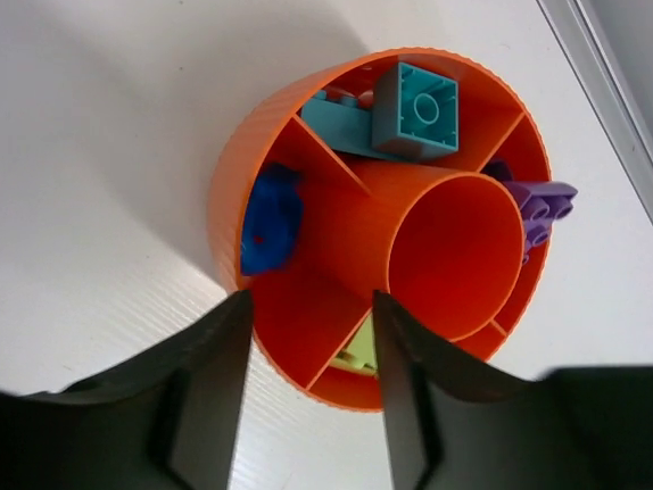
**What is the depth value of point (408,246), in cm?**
22.0 centimetres

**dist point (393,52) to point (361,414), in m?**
0.239 metres

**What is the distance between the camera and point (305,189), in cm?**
20.1 centimetres

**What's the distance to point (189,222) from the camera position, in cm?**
23.2 centimetres

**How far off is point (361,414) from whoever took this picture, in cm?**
30.8 centimetres

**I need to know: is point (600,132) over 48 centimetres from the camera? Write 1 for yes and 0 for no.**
0

